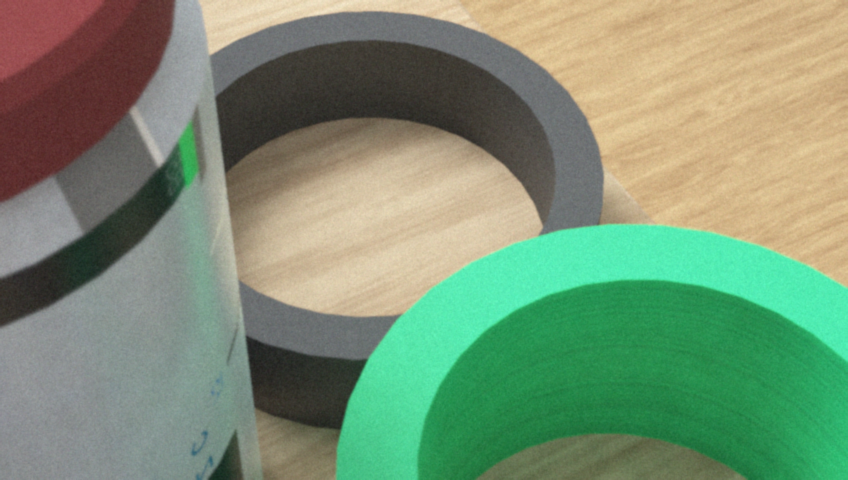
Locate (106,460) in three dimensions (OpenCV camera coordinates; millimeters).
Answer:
(-40, 28, 179)

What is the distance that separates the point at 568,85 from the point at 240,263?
1384 millimetres

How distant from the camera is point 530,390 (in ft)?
0.846

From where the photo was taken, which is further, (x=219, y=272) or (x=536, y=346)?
(x=536, y=346)

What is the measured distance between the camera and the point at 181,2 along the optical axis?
17.0cm

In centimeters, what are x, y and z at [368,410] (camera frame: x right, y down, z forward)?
(-0.9, 2.7, 22.2)

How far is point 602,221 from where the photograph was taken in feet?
1.023

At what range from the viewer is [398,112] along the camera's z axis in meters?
0.329

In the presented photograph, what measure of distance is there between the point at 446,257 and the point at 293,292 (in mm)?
34

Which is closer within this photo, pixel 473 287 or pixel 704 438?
pixel 473 287

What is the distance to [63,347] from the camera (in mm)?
159

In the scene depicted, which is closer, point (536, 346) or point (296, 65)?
point (536, 346)

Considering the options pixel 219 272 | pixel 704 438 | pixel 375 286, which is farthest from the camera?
pixel 375 286

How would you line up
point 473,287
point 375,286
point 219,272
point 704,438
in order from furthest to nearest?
point 375,286 > point 704,438 > point 473,287 > point 219,272

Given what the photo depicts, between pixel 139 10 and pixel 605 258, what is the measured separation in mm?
116

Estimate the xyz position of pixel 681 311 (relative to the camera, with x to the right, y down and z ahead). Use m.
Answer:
(0.044, 0.012, 0.245)

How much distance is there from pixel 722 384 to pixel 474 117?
93 millimetres

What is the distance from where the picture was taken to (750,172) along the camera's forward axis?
5.165ft

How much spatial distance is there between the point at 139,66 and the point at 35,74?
0.051ft

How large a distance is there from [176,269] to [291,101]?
6.09 inches

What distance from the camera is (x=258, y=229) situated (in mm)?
308

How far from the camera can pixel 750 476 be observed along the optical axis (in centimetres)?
26.9

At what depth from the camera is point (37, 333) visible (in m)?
0.155
